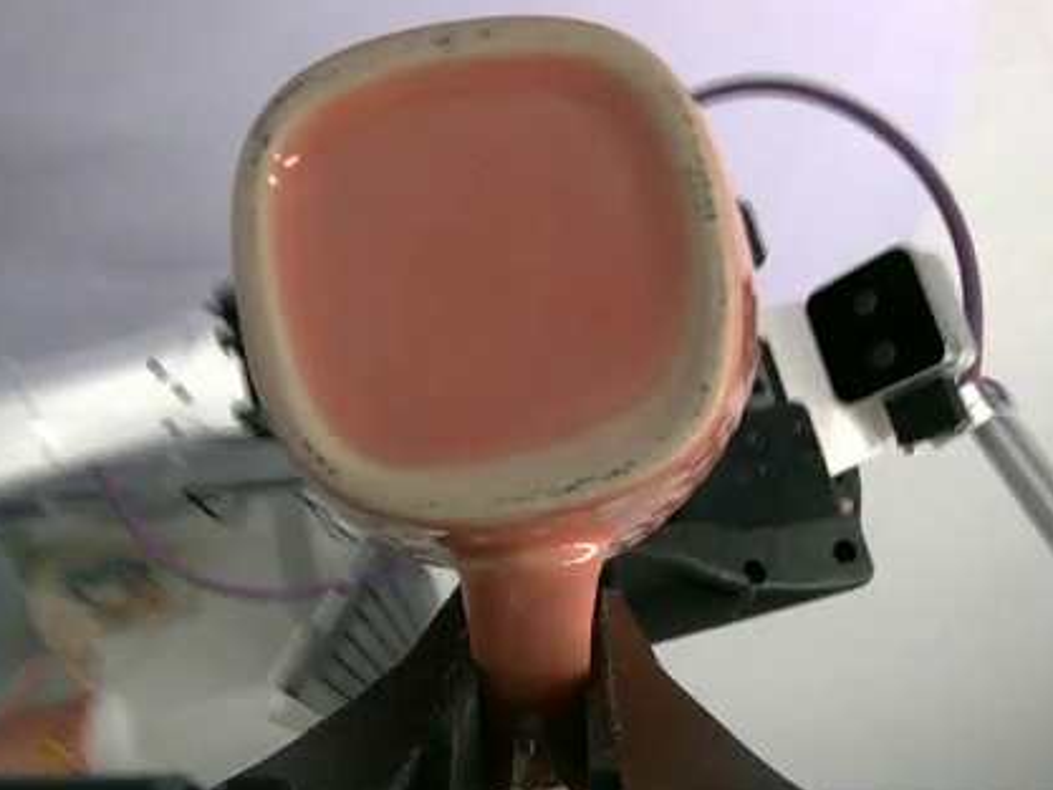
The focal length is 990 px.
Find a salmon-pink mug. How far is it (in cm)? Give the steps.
Position in the image: (493, 263)
Edges: (316, 481), (719, 160)
Size in the image = sqrt((719 - 316)**2 + (481 - 160)**2) = 515 px
Real size ~ 4.7 cm
Distance = focal length * real size / size in the image = 990 * 4.7 / 515 = 9.0 cm
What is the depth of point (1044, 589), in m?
1.362
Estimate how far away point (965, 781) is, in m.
1.667
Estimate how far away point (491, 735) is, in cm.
11.6
